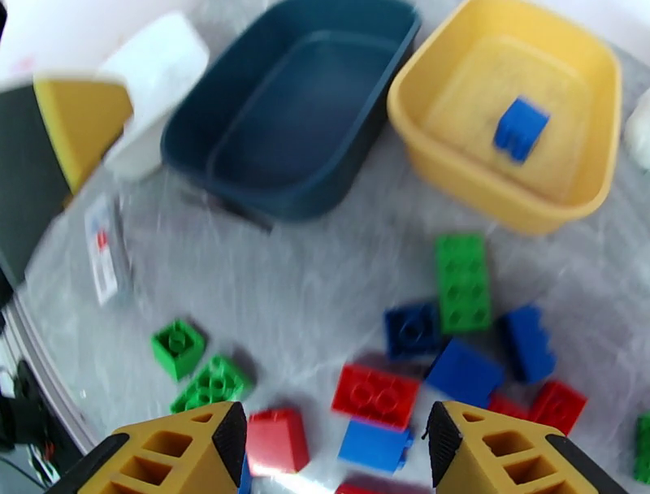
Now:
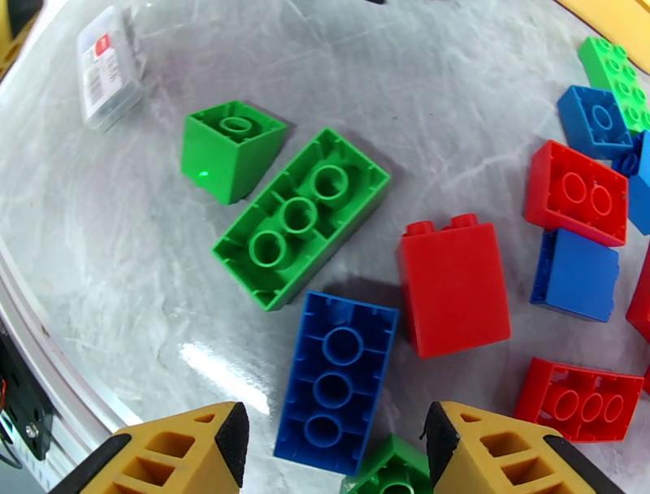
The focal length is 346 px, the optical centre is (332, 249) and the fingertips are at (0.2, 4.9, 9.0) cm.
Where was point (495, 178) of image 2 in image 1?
[323, 377]
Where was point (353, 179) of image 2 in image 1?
[229, 384]
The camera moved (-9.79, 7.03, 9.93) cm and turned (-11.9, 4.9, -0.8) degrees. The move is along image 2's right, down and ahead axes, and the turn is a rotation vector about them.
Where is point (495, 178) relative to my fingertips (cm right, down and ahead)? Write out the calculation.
Same point in image 1: (323, 377)
Lens distortion: too large to triangulate
Estimated depth ≈ 13.5 cm
Right of the camera ≈ 7.1 cm
Down from the camera ≈ -3.1 cm
Offset = (right, down, depth) - fingertips = (7.1, -3.1, 13.5) - (0.2, 4.9, 9.0) = (6.9, -8.0, 4.5) cm
Would the fingertips close on that exact spot? no
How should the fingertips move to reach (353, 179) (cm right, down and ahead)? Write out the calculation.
Same point in image 1: (229, 384)
Lens distortion: too large to triangulate
Estimated depth ≈ 12.6 cm
Right of the camera = (x - centre x) · depth / focal length = (353 - 332) · 12.6 / 346 = 0.8 cm
Down from the camera = (y - centre y) · depth / focal length = (179 - 249) · 12.6 / 346 = -2.5 cm
Offset = (right, down, depth) - fingertips = (0.8, -2.5, 12.6) - (0.2, 4.9, 9.0) = (0.6, -7.4, 3.6) cm
Would the fingertips close on that exact spot? no
